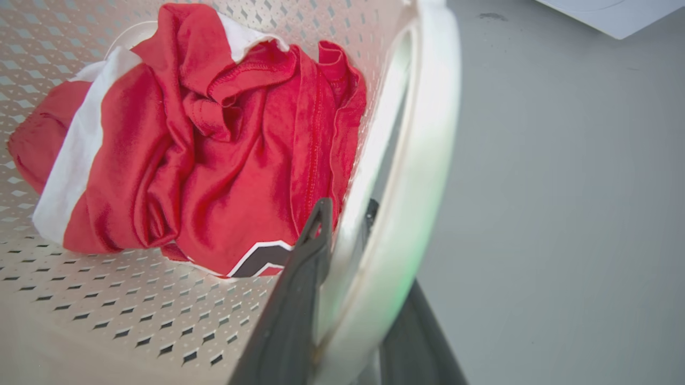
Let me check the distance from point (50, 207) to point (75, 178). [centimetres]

2.4 centimetres

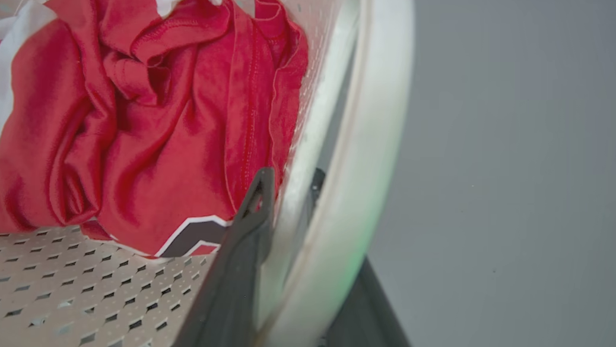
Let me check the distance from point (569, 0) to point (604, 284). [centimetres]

39.8 centimetres

